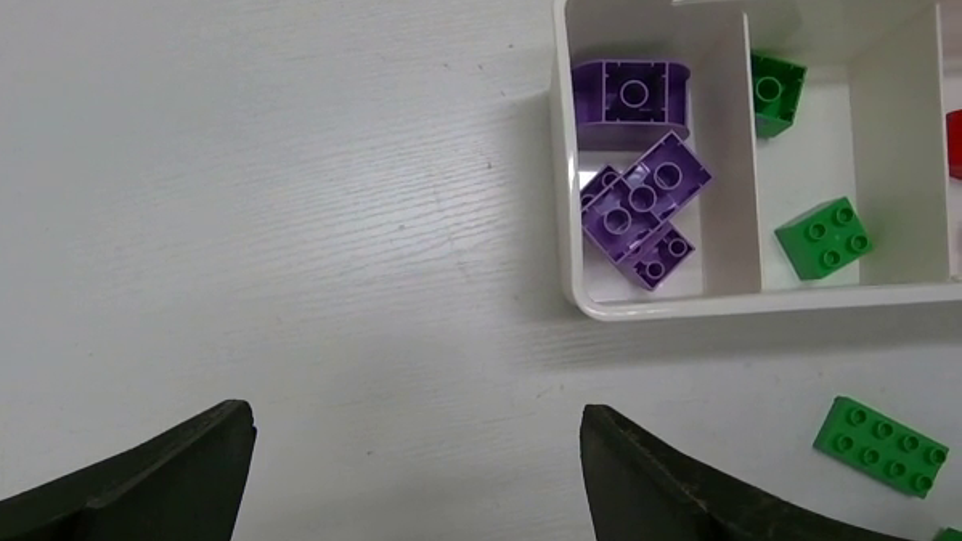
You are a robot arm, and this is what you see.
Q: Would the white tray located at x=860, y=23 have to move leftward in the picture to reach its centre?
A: yes
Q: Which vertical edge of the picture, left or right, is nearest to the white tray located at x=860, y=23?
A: right
